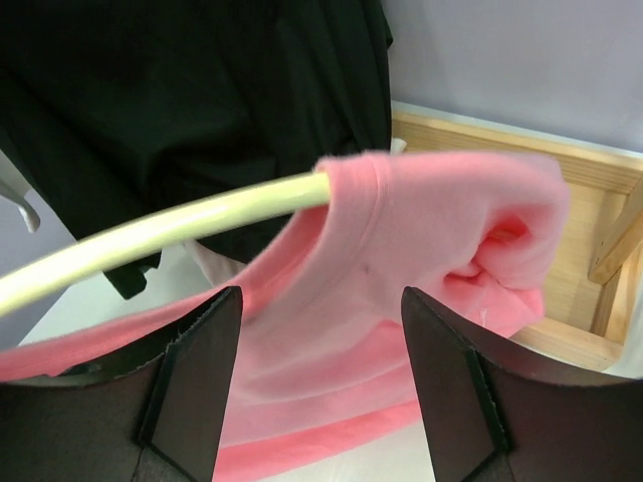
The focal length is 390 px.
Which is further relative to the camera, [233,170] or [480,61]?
[480,61]

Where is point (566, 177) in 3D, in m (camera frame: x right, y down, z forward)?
(0.299, -0.085, 0.484)

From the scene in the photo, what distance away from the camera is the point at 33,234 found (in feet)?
1.870

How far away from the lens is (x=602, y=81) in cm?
45.4

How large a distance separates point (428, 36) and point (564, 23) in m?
0.161

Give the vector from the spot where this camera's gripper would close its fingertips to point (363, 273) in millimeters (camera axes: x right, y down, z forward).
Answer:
(16, -9, 1)

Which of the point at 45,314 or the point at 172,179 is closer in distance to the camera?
the point at 172,179

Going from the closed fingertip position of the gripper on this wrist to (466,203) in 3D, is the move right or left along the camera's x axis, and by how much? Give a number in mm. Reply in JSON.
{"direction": "right", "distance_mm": 52}

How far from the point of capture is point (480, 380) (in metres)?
0.076

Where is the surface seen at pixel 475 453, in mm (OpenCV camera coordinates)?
(30, 42, 78)

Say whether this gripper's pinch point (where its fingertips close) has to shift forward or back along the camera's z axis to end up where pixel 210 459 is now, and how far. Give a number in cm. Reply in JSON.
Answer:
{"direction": "back", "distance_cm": 3.9}

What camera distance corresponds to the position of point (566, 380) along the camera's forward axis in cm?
6.1

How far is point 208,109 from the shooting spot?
0.349 m

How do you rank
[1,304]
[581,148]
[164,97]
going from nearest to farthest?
[1,304] < [164,97] < [581,148]

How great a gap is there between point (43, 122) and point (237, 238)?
0.174 meters

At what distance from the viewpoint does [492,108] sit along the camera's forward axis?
564 millimetres

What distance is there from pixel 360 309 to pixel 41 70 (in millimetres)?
288

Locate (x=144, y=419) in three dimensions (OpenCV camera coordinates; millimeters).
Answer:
(-33, 31, 70)

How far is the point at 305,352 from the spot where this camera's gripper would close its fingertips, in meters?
0.052

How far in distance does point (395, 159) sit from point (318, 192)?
0.091ft

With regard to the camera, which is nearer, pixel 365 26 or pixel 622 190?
pixel 365 26

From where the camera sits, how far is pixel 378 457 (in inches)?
15.25

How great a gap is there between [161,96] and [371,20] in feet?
0.769

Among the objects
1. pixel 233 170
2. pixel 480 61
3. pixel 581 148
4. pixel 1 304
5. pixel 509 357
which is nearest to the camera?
pixel 509 357

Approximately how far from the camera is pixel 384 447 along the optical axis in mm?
390

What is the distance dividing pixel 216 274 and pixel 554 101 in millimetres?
476

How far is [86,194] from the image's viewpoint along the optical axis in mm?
283
